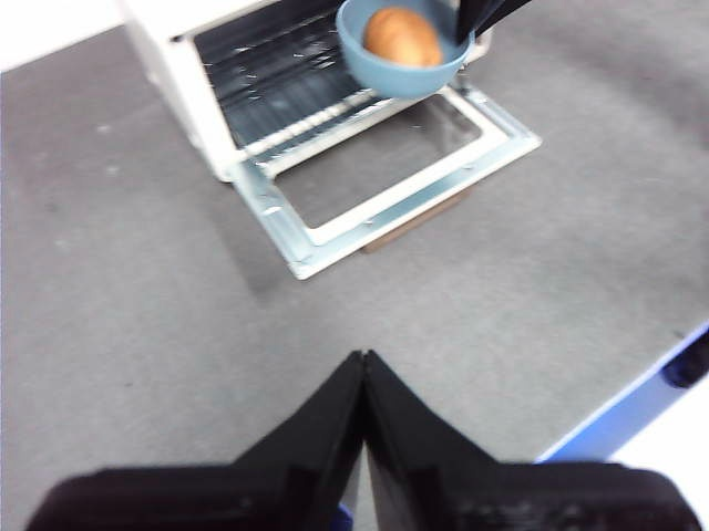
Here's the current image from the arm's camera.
How far is the spot at pixel (x=261, y=211) from where the picture was taken (m)? Round it.
0.49
Where in the image do you see the bowl, and how far from the camera (in m)? Answer "NOT_FOUND" if you can't see it.
(x=398, y=74), 0.42 m
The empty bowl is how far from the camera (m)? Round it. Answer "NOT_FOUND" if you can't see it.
NOT_FOUND
Tell me the distance between the camera and the potato. (in m) Round it. Answer "NOT_FOUND" if you can't see it.
0.43
